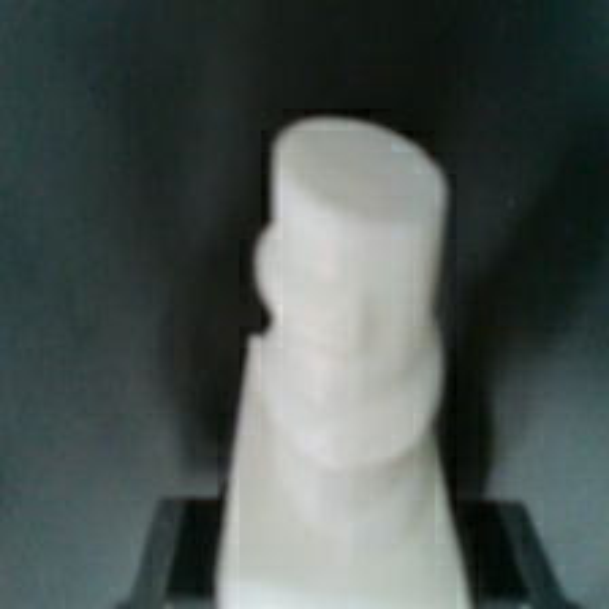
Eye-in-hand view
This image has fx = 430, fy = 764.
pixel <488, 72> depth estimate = 6.4 cm
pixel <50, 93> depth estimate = 6.5 cm
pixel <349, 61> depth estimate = 6.4 cm
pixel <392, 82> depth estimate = 6.4 cm
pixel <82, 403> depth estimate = 8.1 cm
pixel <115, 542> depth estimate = 9.1 cm
